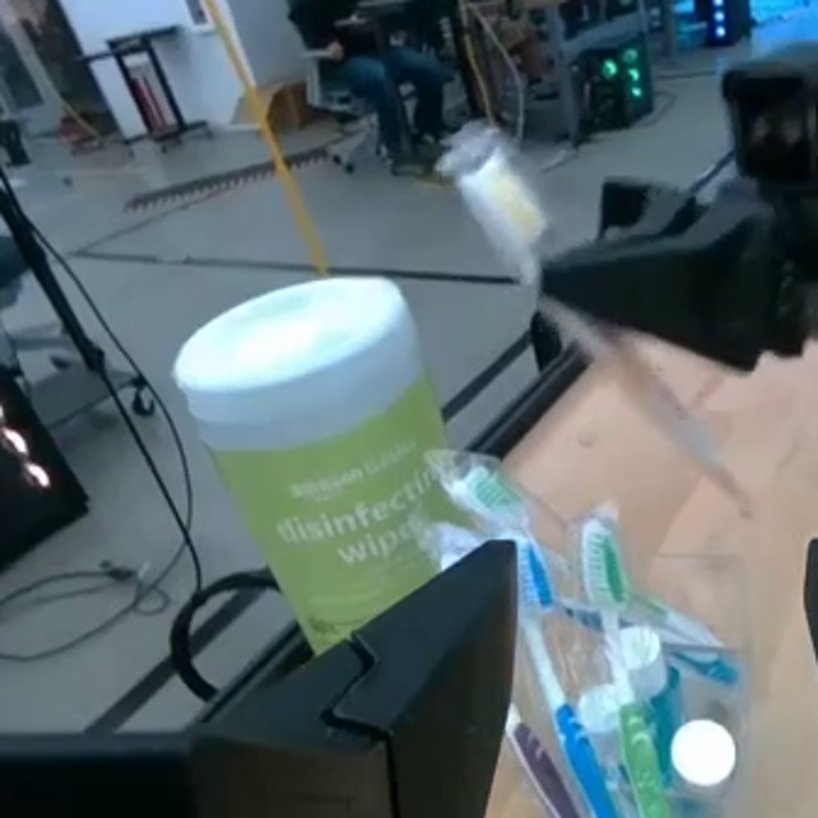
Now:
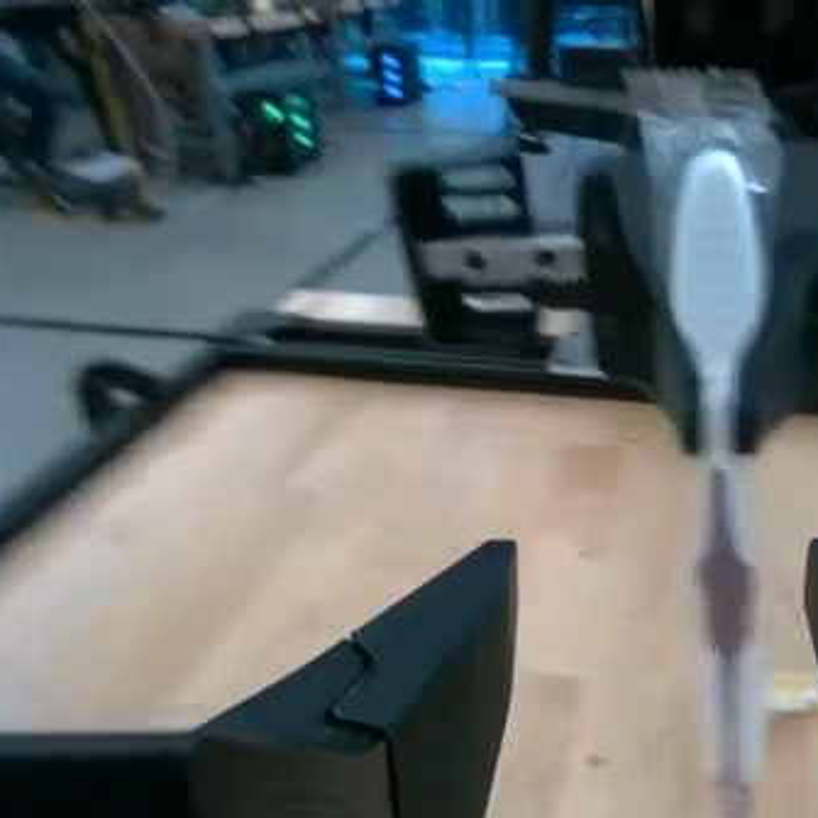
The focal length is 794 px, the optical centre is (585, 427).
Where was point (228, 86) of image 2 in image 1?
[572, 48]
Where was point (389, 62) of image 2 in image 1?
[718, 1]
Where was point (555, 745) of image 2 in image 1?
out of view
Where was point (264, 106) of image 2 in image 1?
[604, 63]
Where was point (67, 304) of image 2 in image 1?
[448, 258]
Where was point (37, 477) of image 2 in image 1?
[524, 394]
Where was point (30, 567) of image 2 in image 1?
[529, 459]
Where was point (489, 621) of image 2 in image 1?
on the gripper
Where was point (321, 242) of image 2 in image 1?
hidden
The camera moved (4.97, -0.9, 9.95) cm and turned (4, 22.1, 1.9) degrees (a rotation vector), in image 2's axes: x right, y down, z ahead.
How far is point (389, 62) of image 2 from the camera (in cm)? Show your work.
Match in image 1: (718, 1)
Lens distortion: small
Without the rotation = (718, 1) rotated by (-4, -22.1, -1.9) degrees = (395, 66)
Shift in x = 395 - 389 = 6 px, too small to triangulate
Depth: about 562.8 cm
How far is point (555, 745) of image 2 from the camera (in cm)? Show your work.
Match in image 1: out of view, so can't triangulate
Depth: about 35.0 cm
